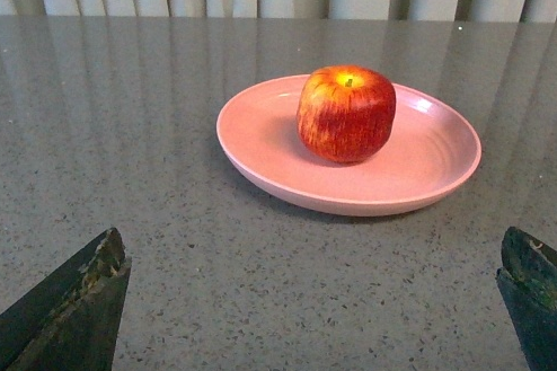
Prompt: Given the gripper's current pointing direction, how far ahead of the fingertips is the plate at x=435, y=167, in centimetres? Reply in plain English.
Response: The axial distance from the jaws to the plate at x=435, y=167 is 19.8 centimetres.

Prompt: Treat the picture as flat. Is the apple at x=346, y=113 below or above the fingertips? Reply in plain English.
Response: In the picture, the apple at x=346, y=113 is above the fingertips.

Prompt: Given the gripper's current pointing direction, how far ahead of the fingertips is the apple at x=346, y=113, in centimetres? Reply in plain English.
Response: The axial distance from the jaws to the apple at x=346, y=113 is 19.0 centimetres.

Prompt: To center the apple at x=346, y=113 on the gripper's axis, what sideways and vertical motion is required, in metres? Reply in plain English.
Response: The sideways and vertical offset from the gripper's axis to the apple at x=346, y=113 is 0.046 metres to the right and 0.065 metres down.

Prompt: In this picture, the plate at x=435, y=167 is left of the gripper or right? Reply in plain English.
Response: To bring the tool in line with the plate at x=435, y=167, nudge it right.

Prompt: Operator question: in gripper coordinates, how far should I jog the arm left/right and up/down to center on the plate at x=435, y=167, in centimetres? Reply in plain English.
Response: Aligning the claw with the plate at x=435, y=167 in the gripper frame takes 11.7 centimetres to the right and 11.3 centimetres down.

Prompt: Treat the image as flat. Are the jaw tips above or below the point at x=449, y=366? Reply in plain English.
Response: The jaw tips appear above the point at x=449, y=366 in the image.

